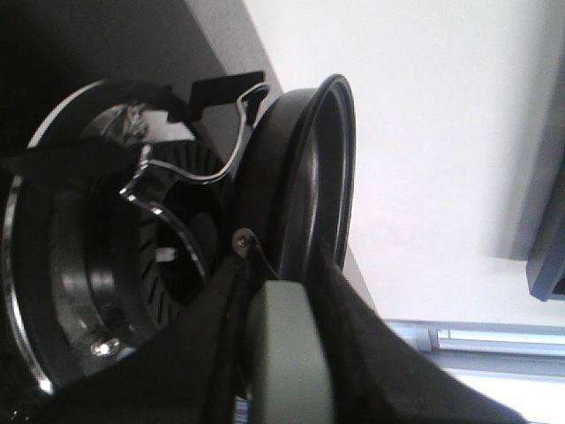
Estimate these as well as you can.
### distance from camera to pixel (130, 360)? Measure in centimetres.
6.8 centimetres.

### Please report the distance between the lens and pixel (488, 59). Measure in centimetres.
42.3 centimetres.

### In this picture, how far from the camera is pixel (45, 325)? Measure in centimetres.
16.9 centimetres.

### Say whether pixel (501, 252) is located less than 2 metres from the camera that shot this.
Yep.

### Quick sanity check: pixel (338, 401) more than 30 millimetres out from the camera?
Yep.

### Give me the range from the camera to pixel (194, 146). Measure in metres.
0.237 metres.

